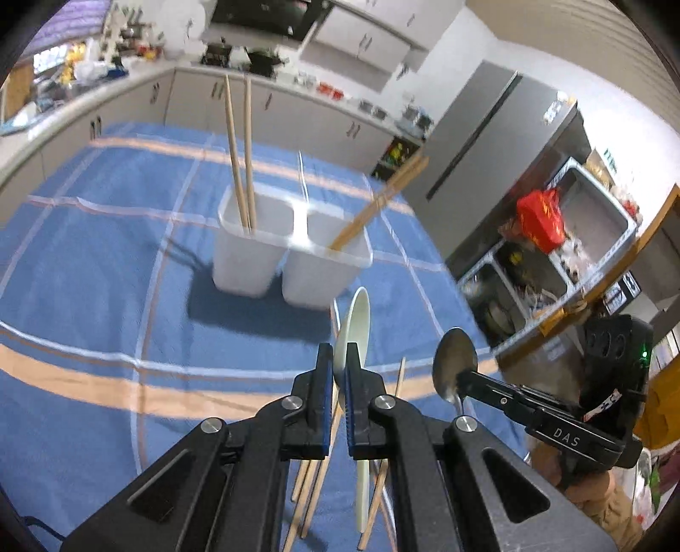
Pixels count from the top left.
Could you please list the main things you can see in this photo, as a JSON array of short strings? ["white two-compartment holder", "chopsticks", "white spoon", "metal spoon", "blue tablecloth", "black grippers", "fridge", "shelf", "red plastic bag", "kitchen cabinets", "countertop"]
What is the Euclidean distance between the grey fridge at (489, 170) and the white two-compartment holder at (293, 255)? 156.1 centimetres.
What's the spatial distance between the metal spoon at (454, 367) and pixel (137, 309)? 28.6 centimetres.
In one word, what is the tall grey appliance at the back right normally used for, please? Refrigeration
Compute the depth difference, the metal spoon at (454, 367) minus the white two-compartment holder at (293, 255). -6.7 centimetres.
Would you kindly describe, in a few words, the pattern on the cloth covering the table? Crossing white and tan stripes
